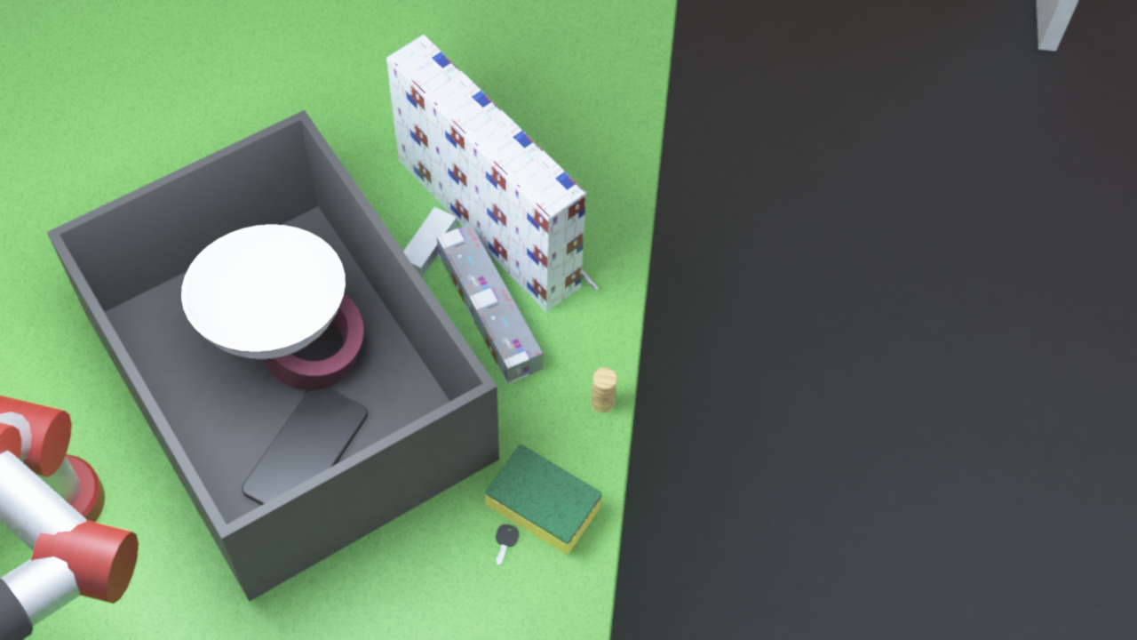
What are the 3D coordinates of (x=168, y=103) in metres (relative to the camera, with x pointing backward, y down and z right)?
(-1.934, -0.264, -0.488)

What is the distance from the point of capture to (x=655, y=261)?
2.58 meters

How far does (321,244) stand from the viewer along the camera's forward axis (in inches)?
65.96

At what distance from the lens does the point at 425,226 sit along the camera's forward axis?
1828 mm

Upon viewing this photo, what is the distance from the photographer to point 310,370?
1.69m

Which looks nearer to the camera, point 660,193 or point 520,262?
point 520,262

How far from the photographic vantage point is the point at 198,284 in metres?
1.66

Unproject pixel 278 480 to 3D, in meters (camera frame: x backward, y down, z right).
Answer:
(-1.676, 0.169, -0.307)

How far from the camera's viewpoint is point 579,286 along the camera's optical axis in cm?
181.3

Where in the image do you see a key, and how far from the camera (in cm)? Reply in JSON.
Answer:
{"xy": [505, 539], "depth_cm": 165.8}

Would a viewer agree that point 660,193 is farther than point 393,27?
Yes

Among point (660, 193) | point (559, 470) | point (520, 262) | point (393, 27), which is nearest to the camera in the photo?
point (559, 470)

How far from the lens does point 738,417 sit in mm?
2438

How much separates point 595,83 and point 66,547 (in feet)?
2.94

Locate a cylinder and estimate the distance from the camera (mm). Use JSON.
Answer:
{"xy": [604, 390], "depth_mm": 1690}

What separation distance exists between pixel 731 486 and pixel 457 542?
31.80 inches

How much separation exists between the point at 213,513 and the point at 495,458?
0.33 meters

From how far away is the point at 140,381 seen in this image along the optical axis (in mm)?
1552

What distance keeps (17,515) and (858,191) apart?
163.8cm
